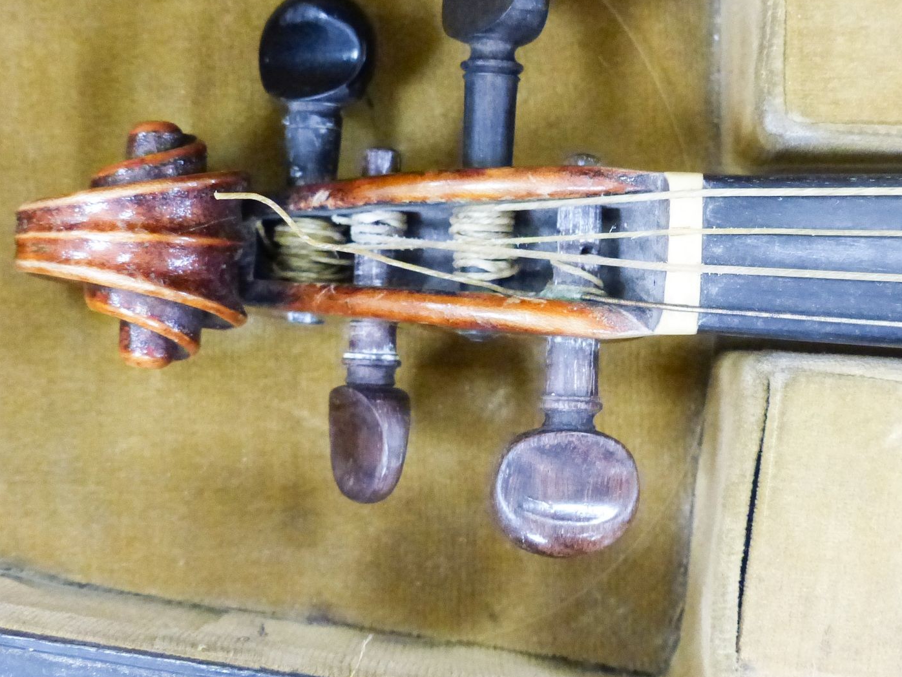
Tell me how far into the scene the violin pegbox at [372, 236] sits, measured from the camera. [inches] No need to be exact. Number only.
10

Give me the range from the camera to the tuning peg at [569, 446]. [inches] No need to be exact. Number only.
9

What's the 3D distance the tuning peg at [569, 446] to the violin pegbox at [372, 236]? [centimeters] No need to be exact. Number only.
5

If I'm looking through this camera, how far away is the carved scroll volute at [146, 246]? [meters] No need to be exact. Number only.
0.24

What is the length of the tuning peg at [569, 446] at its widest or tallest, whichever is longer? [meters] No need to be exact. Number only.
0.06

